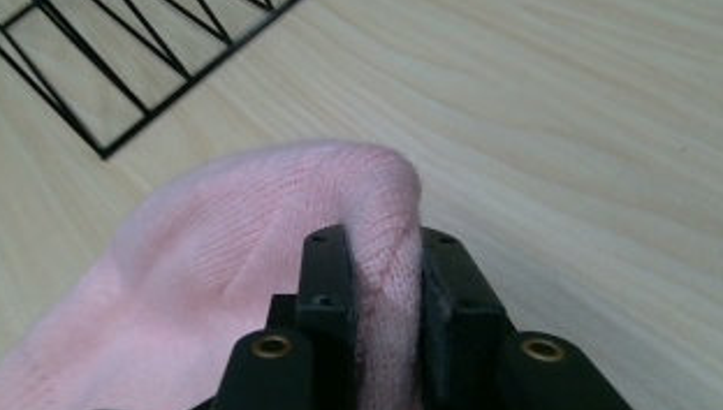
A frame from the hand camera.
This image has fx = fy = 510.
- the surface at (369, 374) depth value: 8.1 centimetres.
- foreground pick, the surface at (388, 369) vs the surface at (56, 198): The surface at (388, 369).
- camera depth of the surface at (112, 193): 25.3 centimetres.
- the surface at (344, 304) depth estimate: 7.4 centimetres.
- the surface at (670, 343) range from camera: 16.7 centimetres.
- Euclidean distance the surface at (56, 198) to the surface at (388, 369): 24.7 centimetres.
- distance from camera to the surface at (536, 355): 6.8 centimetres.
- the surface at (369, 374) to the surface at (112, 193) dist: 21.9 centimetres.
